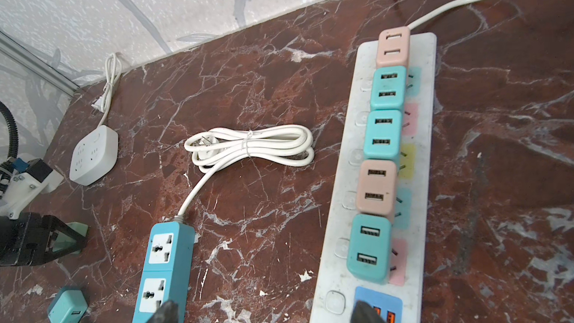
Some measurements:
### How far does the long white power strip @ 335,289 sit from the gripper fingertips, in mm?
141 millimeters.

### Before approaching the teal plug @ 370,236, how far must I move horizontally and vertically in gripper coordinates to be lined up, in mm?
78 millimeters to the right, 30 millimeters down.

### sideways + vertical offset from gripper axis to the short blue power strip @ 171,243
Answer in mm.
108 millimeters to the left, 127 millimeters down.

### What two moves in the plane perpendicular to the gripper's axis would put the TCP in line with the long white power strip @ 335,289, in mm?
65 millimeters to the right, 92 millimeters down.

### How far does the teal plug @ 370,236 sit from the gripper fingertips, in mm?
112 millimeters.

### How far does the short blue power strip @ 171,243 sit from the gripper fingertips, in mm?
244 millimeters.

